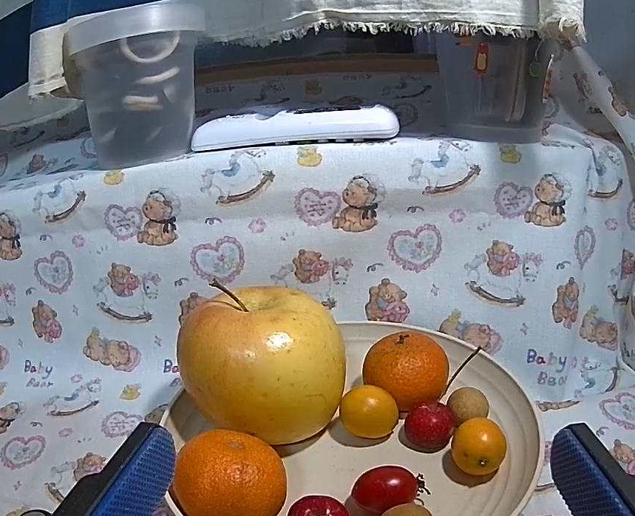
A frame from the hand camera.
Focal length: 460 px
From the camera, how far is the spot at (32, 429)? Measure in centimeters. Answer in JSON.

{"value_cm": 25.0}

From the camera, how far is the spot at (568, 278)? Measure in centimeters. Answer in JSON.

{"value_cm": 27.4}

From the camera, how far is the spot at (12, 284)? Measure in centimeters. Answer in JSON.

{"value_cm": 30.1}

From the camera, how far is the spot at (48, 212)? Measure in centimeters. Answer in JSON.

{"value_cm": 28.4}

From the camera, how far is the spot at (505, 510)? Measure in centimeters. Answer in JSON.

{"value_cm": 15.9}

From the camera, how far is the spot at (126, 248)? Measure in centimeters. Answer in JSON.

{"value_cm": 29.4}

